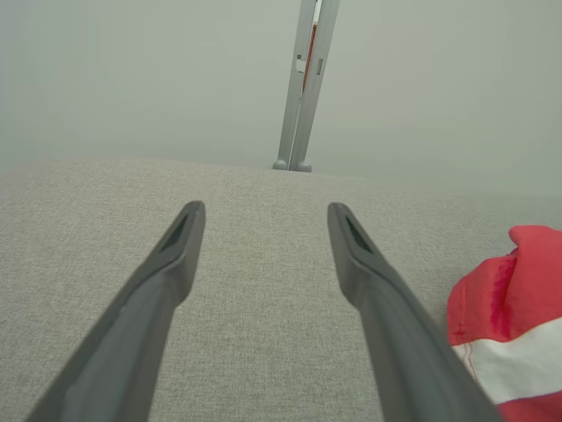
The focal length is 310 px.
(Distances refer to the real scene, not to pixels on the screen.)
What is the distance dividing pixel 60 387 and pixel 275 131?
76.1 centimetres

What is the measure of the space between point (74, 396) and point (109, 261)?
25.0 cm

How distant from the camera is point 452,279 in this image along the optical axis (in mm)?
321

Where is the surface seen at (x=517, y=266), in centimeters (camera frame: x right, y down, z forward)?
(17.0, 4.0, 23.2)

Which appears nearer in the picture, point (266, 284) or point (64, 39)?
point (266, 284)

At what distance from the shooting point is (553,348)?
0.645 ft

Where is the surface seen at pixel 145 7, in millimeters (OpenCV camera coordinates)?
(-278, -422, 581)

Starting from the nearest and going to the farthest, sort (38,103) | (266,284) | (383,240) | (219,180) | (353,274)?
1. (353,274)
2. (266,284)
3. (383,240)
4. (219,180)
5. (38,103)

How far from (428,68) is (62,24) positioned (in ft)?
2.699

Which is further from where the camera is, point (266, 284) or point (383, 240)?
point (383, 240)

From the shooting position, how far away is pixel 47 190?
0.347m

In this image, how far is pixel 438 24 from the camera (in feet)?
2.228

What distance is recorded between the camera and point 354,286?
0.085 meters

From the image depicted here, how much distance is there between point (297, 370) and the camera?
8.75 inches

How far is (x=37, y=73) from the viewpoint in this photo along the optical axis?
2.008 feet

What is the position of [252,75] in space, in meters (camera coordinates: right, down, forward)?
(-0.065, -0.315, 0.690)

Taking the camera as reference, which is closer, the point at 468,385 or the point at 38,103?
the point at 468,385

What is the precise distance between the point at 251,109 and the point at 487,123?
0.628 metres

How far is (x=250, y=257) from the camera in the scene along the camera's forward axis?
11.78 inches

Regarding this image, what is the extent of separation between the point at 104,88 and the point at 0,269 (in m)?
0.553

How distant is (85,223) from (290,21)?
58.6 centimetres

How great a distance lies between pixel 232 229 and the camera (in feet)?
1.083

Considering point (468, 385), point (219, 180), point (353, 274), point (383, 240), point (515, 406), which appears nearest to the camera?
point (468, 385)
